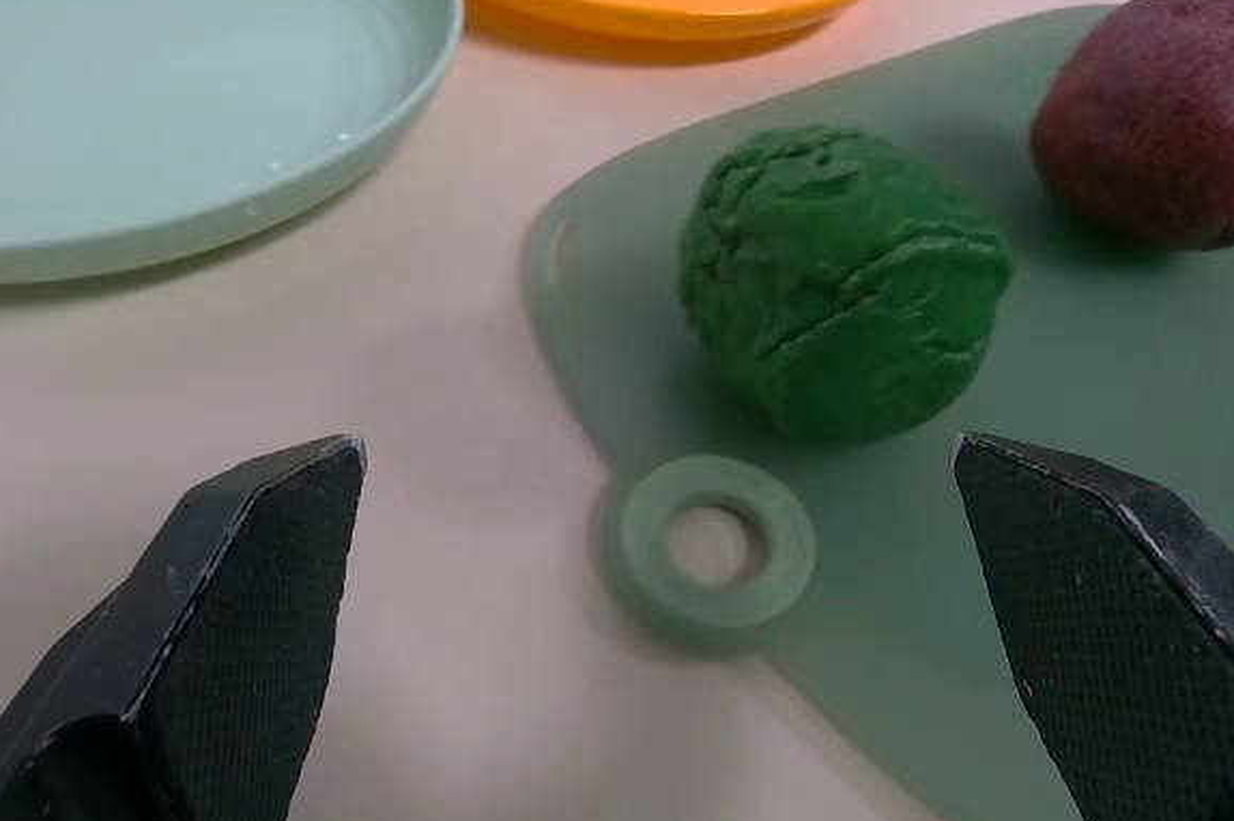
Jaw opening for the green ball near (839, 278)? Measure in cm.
6.0 centimetres
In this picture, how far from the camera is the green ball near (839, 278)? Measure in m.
0.135 metres
